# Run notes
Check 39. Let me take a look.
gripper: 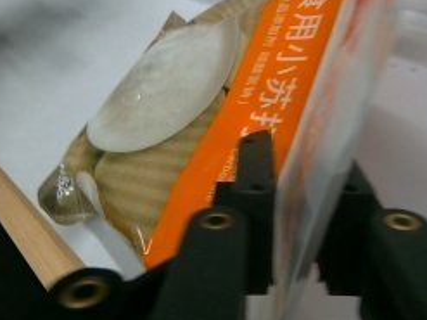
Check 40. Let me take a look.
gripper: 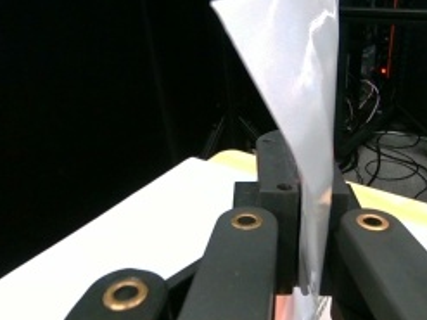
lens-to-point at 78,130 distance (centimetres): 118.4
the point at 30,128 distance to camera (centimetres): 107.8
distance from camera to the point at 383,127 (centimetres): 185.3
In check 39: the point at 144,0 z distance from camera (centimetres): 29.3
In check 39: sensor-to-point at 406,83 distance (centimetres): 16.5
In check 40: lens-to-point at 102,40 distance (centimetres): 116.6
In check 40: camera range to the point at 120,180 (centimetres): 134.3
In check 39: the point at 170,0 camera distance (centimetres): 27.8
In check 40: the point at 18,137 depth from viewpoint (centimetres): 105.8
